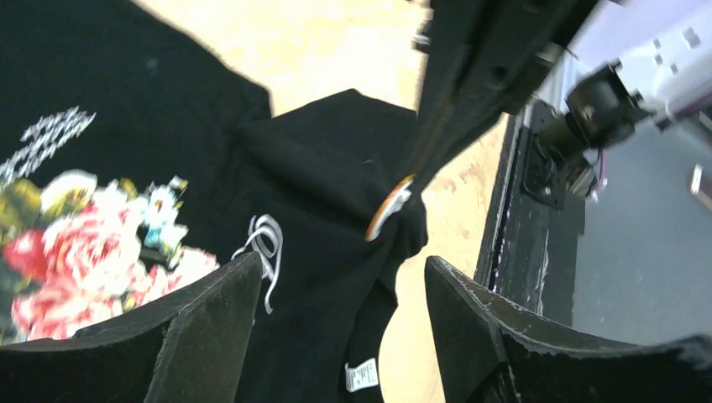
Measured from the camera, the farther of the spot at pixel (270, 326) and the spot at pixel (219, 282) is the spot at pixel (270, 326).
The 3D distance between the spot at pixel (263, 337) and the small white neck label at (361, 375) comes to 9.4 cm.
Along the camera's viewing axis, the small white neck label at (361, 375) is 31.8 cm out.
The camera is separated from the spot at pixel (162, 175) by 33.3 cm.
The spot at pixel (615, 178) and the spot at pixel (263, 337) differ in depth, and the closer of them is the spot at pixel (263, 337).
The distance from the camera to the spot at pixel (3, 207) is 28.0 cm.
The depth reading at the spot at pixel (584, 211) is 52.9 cm.
